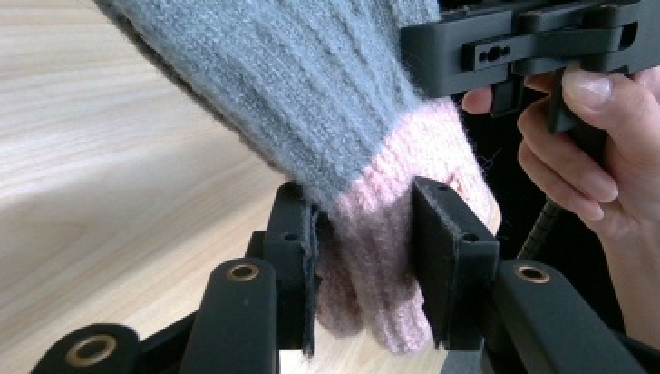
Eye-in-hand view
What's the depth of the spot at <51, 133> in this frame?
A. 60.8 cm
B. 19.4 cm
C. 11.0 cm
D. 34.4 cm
B
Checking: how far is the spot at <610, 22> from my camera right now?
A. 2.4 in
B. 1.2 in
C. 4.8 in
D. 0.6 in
C
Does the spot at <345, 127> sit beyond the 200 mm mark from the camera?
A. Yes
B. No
B
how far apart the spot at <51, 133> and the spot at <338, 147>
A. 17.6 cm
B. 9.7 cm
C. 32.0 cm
A
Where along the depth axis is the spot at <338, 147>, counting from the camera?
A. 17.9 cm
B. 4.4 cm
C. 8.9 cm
C
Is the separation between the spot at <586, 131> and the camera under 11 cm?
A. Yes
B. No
B
